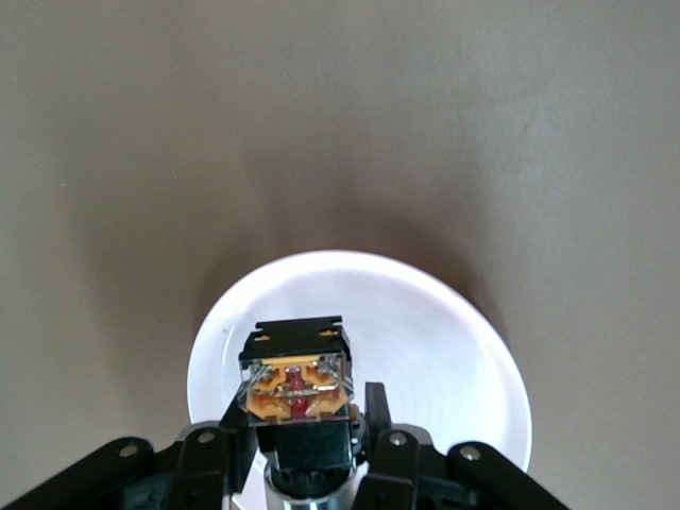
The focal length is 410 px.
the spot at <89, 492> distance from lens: 94 millimeters
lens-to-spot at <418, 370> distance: 214 millimeters
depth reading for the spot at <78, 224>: 251 millimeters
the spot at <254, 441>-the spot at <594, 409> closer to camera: the spot at <254, 441>
